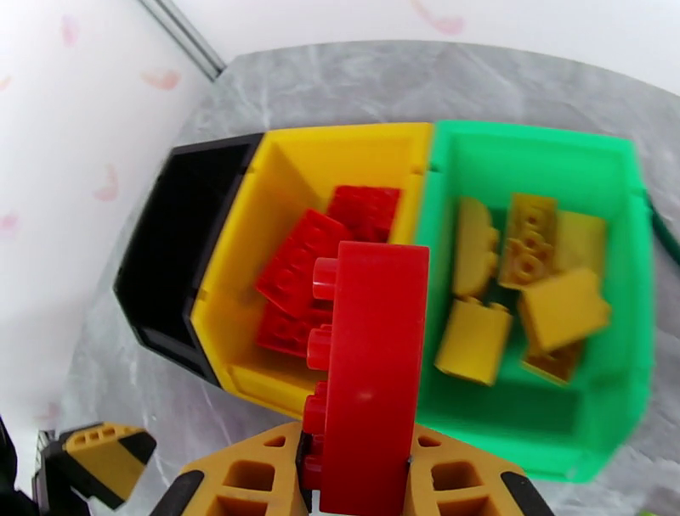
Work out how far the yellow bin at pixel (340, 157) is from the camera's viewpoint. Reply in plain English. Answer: The estimated depth of the yellow bin at pixel (340, 157) from the camera is 23.1cm.
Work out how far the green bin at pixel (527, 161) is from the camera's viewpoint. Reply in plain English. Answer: The estimated depth of the green bin at pixel (527, 161) from the camera is 17.7cm.
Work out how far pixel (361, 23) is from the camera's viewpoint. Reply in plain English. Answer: The estimated depth of pixel (361, 23) from the camera is 35.2cm.
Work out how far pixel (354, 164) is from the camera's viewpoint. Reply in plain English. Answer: The estimated depth of pixel (354, 164) from the camera is 23.4cm.
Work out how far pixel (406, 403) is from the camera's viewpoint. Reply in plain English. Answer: The estimated depth of pixel (406, 403) from the camera is 7.1cm.
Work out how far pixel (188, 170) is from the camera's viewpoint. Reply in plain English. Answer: The estimated depth of pixel (188, 170) from the camera is 30.5cm.
